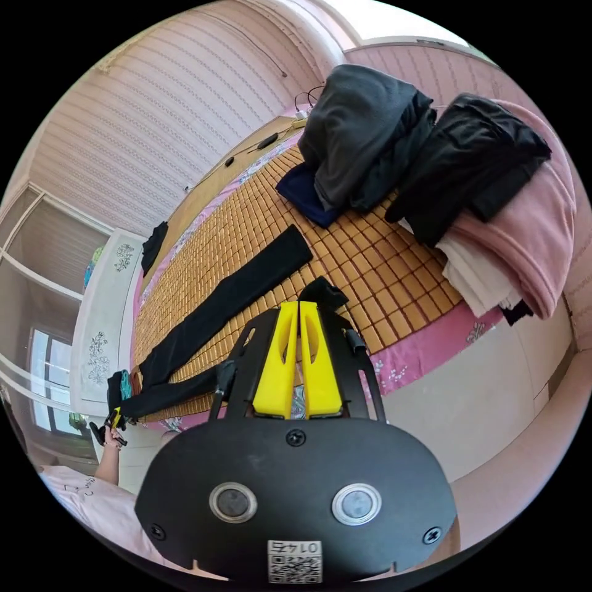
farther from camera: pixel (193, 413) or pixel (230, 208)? Pixel (230, 208).
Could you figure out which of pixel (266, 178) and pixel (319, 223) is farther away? Pixel (266, 178).
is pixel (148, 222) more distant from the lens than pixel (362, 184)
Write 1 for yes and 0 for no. 1
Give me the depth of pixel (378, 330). ~9.8 inches.
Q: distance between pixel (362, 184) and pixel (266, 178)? ~19.0 inches.
